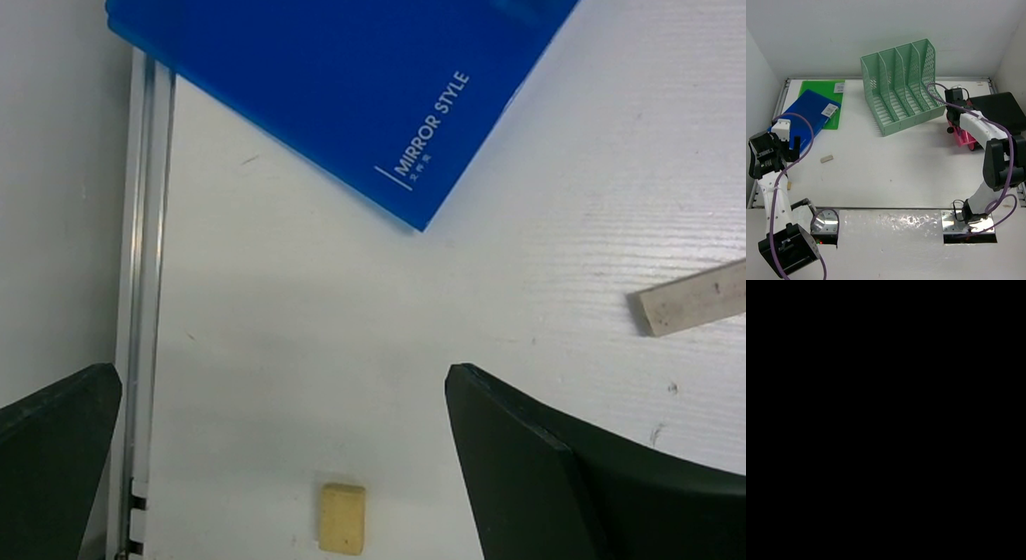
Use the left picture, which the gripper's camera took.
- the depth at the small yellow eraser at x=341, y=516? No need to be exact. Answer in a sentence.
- I'd say 278mm.
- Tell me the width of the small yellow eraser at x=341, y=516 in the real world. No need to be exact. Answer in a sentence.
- It's about 24mm across.
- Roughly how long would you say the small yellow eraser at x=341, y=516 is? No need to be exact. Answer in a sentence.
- It comes to about 35mm.
